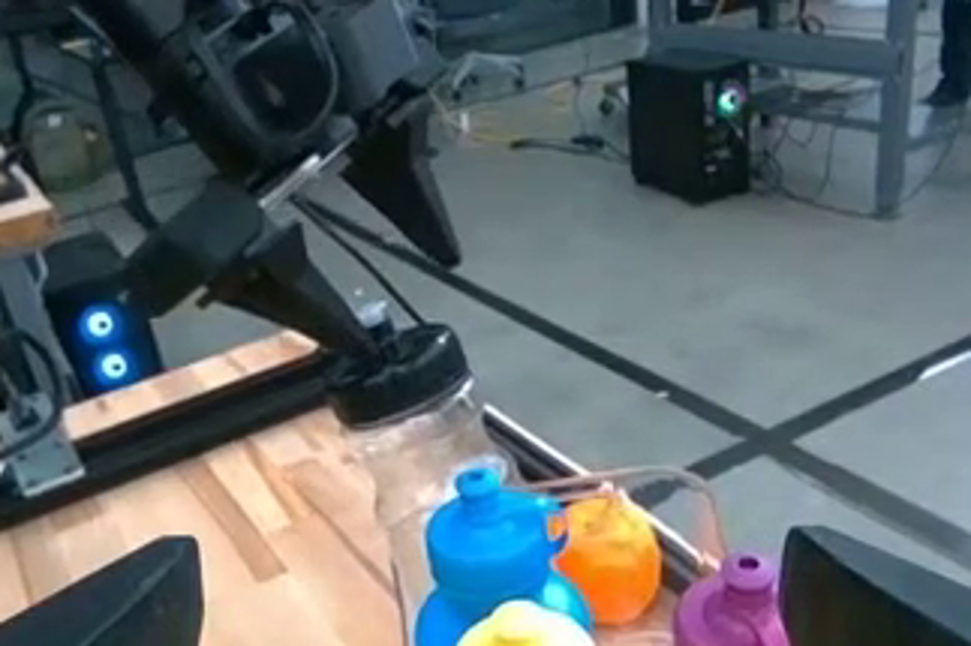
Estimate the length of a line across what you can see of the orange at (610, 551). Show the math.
Real size ≈ 7.8 cm
Edge pixels: (574, 499), (650, 607)
Size in the image = √((650 − 574)² + (607 − 499)²) = 132 px
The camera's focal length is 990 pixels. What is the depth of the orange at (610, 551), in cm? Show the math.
Depth = focal length × real size / size in the image = 990 × 7.8 / 132 = 58.5 cm
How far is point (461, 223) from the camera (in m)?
3.957
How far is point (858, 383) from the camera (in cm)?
247.4
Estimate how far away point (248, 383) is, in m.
0.903
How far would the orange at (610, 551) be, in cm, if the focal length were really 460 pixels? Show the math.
Depth = focal length × real size / size in the image = 460 × 7.8 / 132 = 27.2 cm
